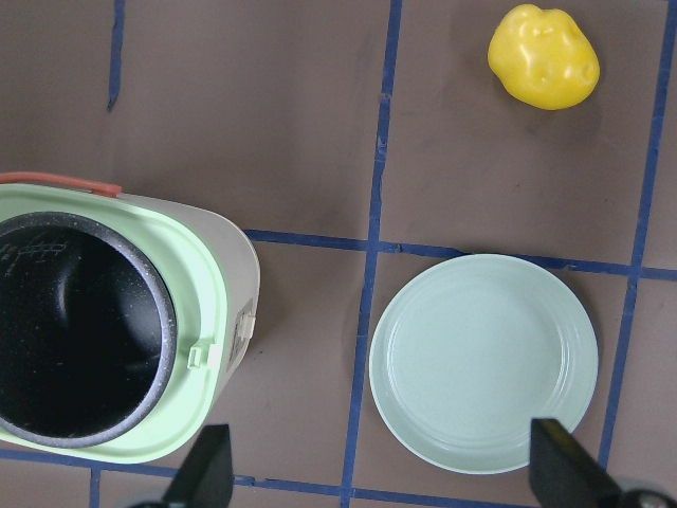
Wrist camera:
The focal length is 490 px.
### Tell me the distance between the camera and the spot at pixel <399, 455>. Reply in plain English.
I'd estimate 0.468 m.

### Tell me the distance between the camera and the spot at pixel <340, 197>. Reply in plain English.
I'd estimate 0.445 m.

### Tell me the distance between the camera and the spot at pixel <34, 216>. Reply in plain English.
I'd estimate 0.266 m.

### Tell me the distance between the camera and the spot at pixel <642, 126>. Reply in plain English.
I'd estimate 0.429 m.

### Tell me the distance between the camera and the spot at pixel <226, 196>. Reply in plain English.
I'd estimate 0.448 m.

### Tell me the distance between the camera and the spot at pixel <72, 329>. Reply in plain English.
I'd estimate 0.375 m.

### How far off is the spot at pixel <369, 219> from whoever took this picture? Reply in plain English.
Around 0.446 m.

